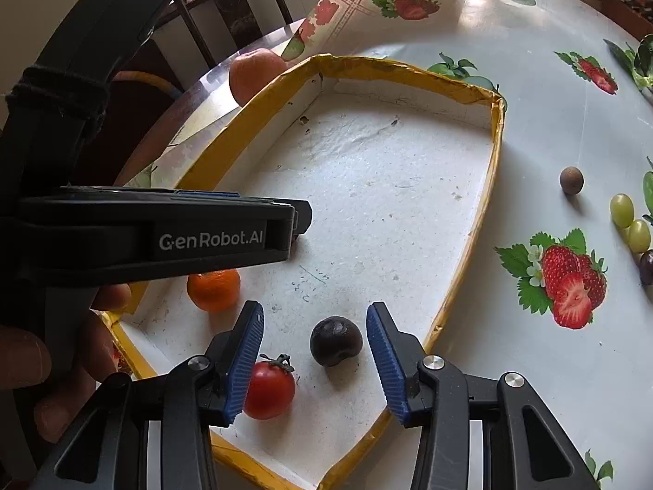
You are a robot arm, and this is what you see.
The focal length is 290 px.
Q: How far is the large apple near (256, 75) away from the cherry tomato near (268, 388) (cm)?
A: 28.0 cm.
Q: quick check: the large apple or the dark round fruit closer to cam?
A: The dark round fruit.
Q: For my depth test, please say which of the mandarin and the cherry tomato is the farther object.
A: The mandarin.
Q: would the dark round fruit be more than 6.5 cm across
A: No.
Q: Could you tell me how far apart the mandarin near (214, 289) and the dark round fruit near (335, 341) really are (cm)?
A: 7.8 cm.
